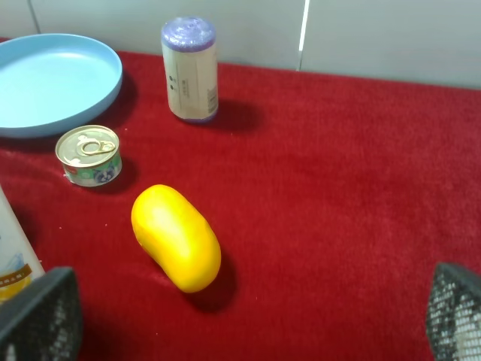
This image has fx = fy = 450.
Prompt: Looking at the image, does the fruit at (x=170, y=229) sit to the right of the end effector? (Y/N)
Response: N

